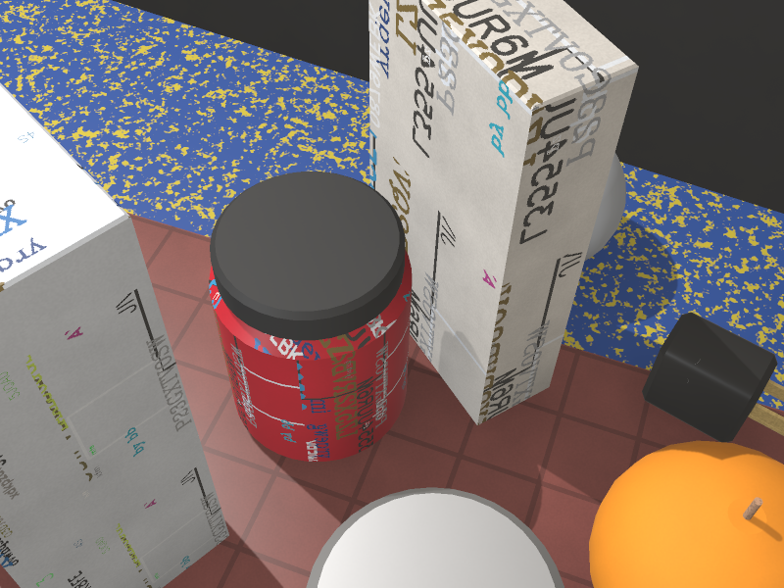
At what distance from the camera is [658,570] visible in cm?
27.8

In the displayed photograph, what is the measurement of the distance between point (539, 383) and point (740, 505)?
112mm

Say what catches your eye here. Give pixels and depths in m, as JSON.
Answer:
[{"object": "box", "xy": [493, 176], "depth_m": 0.277}, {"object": "jar", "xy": [313, 313], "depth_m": 0.290}]

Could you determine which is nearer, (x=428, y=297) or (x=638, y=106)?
(x=428, y=297)

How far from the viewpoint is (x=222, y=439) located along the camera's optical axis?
0.371 m

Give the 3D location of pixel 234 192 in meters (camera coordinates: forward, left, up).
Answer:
(0.452, 0.076, 0.049)

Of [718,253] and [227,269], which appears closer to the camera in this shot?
[227,269]

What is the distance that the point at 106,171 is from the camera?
0.459m

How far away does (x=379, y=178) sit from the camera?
1.175 ft

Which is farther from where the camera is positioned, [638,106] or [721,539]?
[638,106]

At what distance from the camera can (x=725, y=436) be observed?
36.6cm

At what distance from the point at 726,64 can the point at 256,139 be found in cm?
39.7

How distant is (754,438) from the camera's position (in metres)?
0.374

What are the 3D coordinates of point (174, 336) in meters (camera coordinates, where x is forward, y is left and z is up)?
(0.400, 0.092, -0.018)

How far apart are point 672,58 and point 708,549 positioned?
20.52 inches

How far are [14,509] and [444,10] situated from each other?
178 millimetres

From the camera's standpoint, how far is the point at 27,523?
0.252 meters

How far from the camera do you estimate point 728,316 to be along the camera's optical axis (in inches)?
16.22
